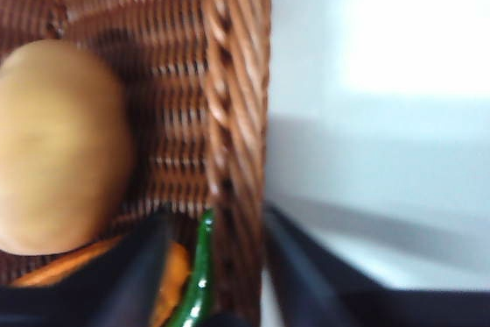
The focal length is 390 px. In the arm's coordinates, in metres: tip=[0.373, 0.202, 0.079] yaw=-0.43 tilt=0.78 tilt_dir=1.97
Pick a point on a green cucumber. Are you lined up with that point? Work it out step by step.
Green cucumber: pixel (193, 295)
Going straight down, the gripper lands at: (220, 230)
Offset right in the image ≈ 0.008 m (measured parallel to the ground, though from here the point appears left of the landing spot)
Offset up in the image ≈ -0.014 m
Image right, in the arm's axes = (cos(yaw), sin(yaw)) = (cos(-0.43), sin(-0.43)) = (0.909, -0.417)
Image up, in the arm's axes = (-sin(yaw), cos(yaw)) = (0.417, 0.909)
Move = offset right × image right + offset up × image up = 0.008 × (0.909, -0.417) + (-0.014) × (0.417, 0.909) = (0.001, -0.016) m
Target = tip + move = (0.373, 0.202) + (0.001, -0.016) = (0.374, 0.186) m
Distance to move = √(0.001² + (-0.016)²) = 0.016 m
Lined up (within 0.02 m)? 0.016 < 0.02, so yes
